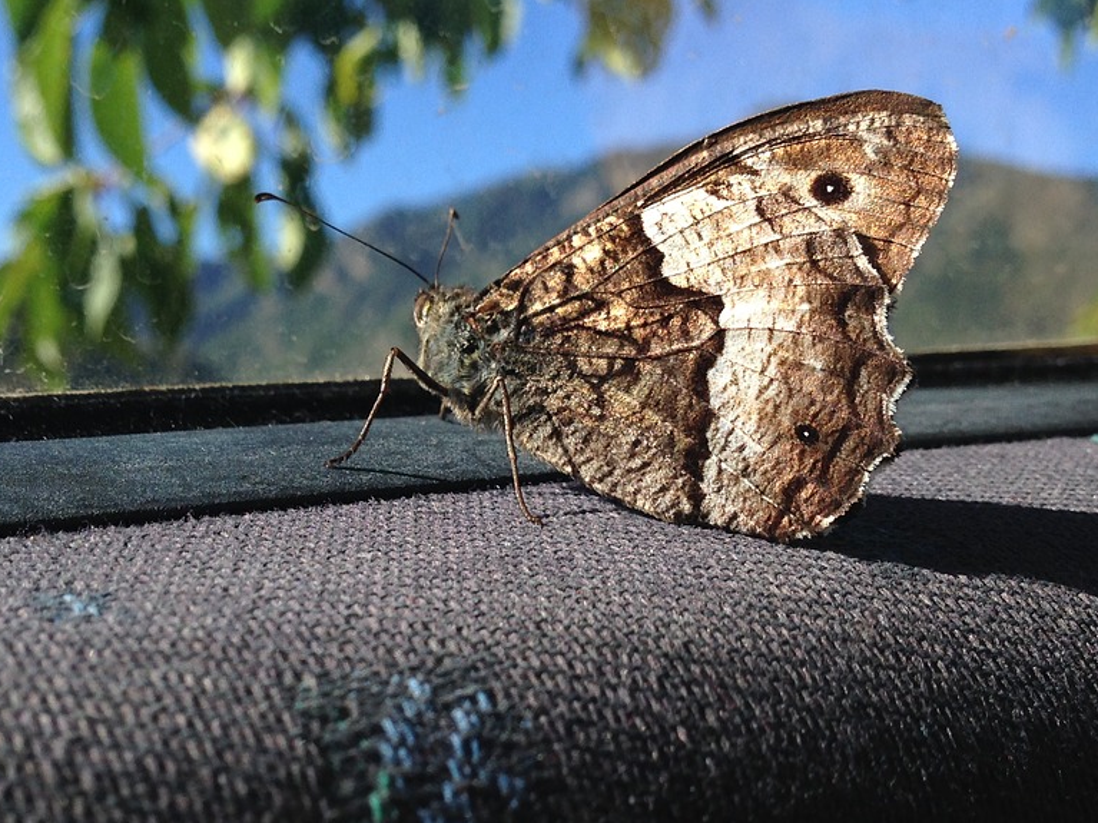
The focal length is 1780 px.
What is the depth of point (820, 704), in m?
0.070
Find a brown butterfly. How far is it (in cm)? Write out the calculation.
Location: (710, 321)
Edge pixels: (335, 464), (952, 183)
Size in pixels = √((952 - 335)² + (464 - 183)²) = 678 px
Physical size ≈ 3.7 cm
Distance = focal length · physical size / size in pixels = 1780 · 3.7 / 678 = 9.7 cm
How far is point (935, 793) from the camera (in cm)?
6.8
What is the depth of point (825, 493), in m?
0.089
